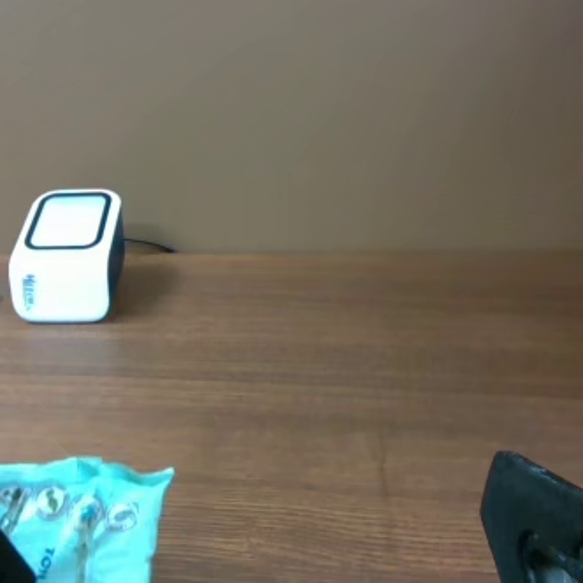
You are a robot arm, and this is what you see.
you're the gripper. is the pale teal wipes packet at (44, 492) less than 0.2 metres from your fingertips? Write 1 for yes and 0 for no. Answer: 0
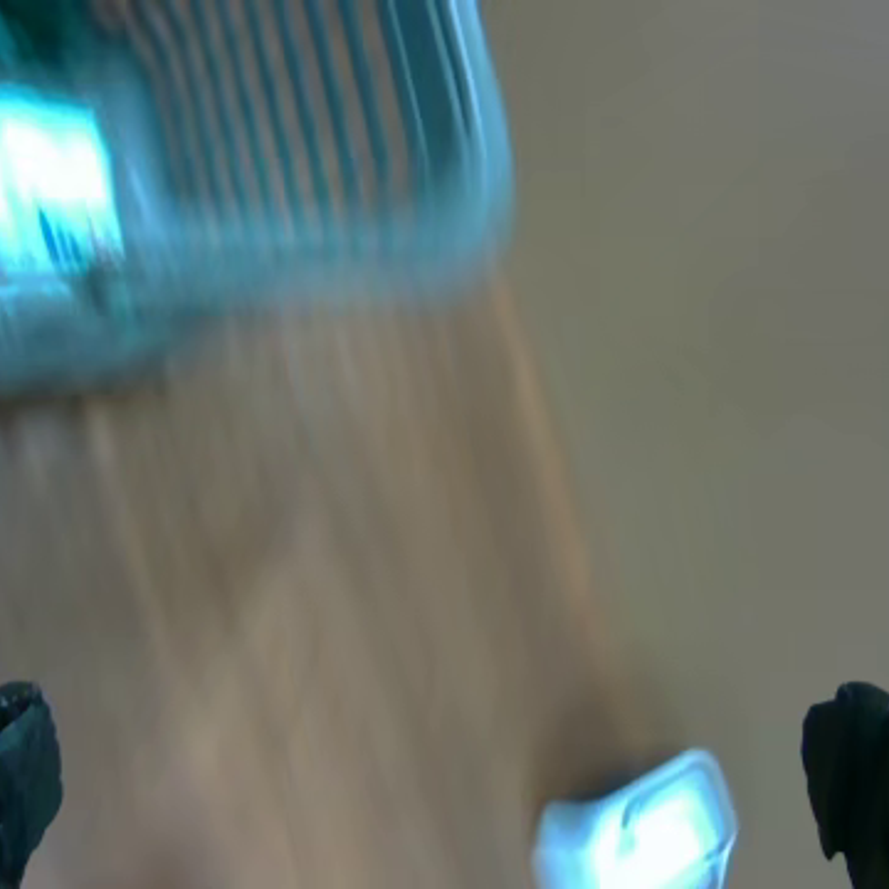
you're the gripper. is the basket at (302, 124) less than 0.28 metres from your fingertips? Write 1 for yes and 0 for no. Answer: 0
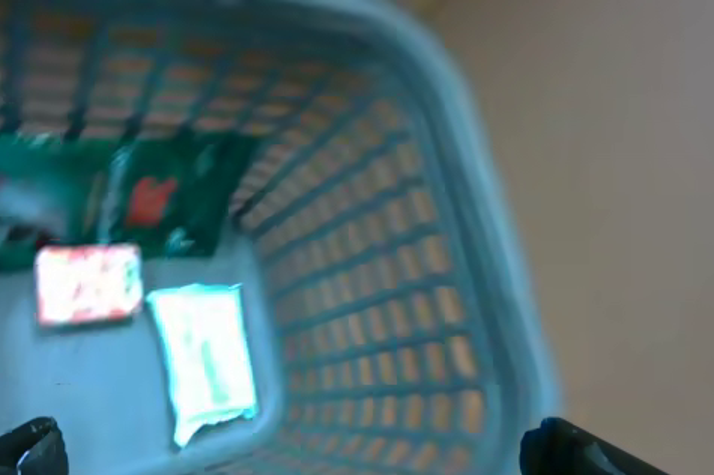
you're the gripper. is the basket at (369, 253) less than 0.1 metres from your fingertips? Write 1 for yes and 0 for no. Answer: 0
